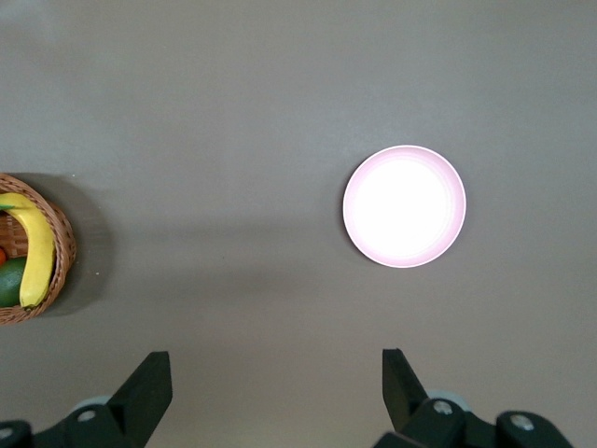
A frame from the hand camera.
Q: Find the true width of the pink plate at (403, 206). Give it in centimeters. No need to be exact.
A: about 20 centimeters
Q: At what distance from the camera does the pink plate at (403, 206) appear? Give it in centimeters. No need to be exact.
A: about 59 centimeters
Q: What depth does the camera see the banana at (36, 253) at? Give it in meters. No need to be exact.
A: about 0.54 meters
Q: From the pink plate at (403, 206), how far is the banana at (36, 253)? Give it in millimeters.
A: about 577 millimeters
